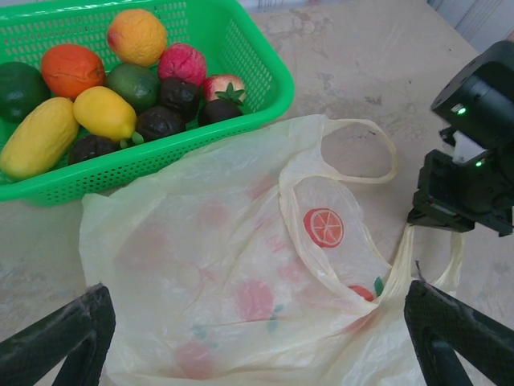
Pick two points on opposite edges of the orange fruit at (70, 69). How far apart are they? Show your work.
Physical span ≈ 7.2 cm
Endpoints: (46, 82), (97, 55)
Span in pixels = sqrt((97 - 46)^2 + (82 - 55)^2) = 58 px
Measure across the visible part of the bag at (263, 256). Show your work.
Physical span ≈ 39.2 cm
Endpoints: (83, 269), (411, 246)
Span in pixels = sqrt((411 - 83)^2 + (269 - 246)^2) = 329 px
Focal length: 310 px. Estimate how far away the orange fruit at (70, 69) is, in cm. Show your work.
Distance from the camera = focal length * physical span / span in pixels = 310 * 7.2 / 58 = 38.5 cm
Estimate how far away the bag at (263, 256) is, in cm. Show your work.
Distance from the camera = focal length * physical span / span in pixels = 310 * 39.2 / 329 = 36.9 cm
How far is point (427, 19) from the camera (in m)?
0.685
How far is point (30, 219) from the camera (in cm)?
35.6
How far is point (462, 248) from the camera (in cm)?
40.6
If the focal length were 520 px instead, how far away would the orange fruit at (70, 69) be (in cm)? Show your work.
Distance from the camera = focal length * physical span / span in pixels = 520 * 7.2 / 58 = 64.6 cm
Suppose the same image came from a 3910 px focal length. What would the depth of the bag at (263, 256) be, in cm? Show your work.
Distance from the camera = focal length * physical span / span in pixels = 3910 * 39.2 / 329 = 465.9 cm
